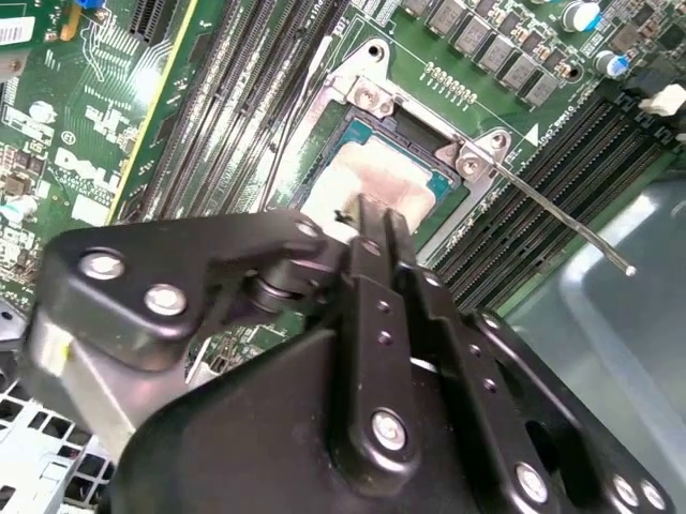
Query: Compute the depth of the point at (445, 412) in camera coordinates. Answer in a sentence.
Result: The depth of the point at (445, 412) is 8.2 centimetres.
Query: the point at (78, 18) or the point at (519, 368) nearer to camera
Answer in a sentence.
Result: Weighing the point at (78, 18) against the point at (519, 368) for camera distance, the nearer is the point at (519, 368).
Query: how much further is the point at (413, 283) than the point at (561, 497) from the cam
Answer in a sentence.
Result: Subtracting the depth of the point at (561, 497) from that of the point at (413, 283) gives 5.3 centimetres.
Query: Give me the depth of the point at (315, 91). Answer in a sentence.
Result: The point at (315, 91) has a depth from the camera of 14.9 centimetres.
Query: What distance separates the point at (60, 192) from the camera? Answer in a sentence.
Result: The depth of the point at (60, 192) is 17.4 centimetres.
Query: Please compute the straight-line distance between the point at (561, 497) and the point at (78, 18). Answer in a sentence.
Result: From the point at (561, 497) to the point at (78, 18) it is 17.8 centimetres.
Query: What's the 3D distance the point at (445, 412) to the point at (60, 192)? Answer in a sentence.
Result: A straight line from the point at (445, 412) to the point at (60, 192) would be 17.4 centimetres long.
